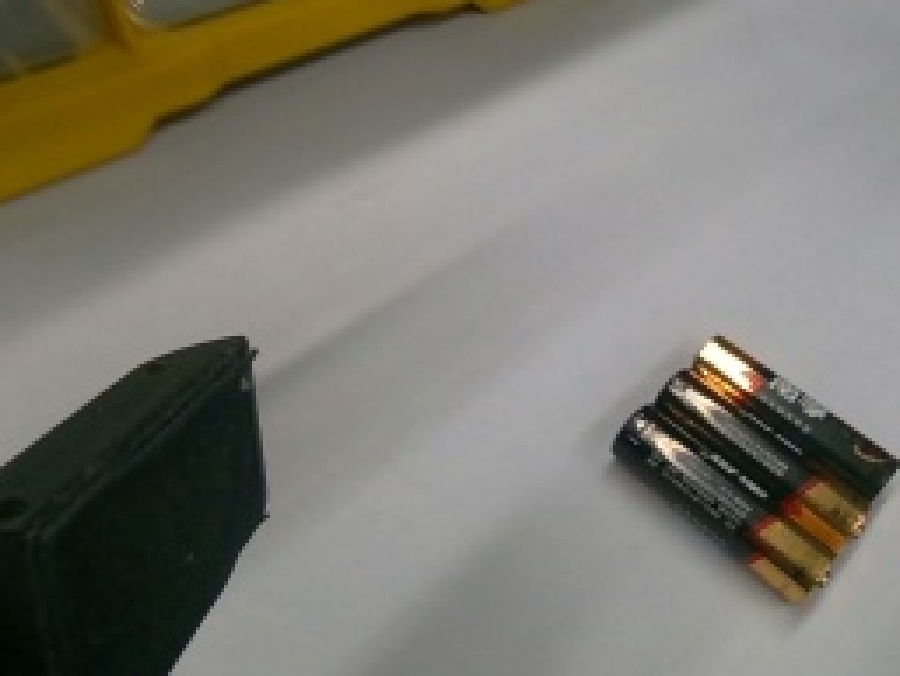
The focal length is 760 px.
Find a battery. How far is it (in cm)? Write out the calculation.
Pixel: (772, 404)
Edge pixels: (702, 354), (884, 485)
Size in pixels = √((884 - 702)² + (485 - 354)²) = 224 px
Real size ≈ 4.8 cm
Distance from the camera = focal length × real size / size in pixels = 760 × 4.8 / 224 = 16.3 cm
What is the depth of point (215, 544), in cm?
7.9
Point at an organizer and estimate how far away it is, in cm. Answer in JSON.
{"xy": [22, 26], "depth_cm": 19.4}
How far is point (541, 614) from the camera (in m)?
0.145
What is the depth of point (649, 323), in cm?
19.7
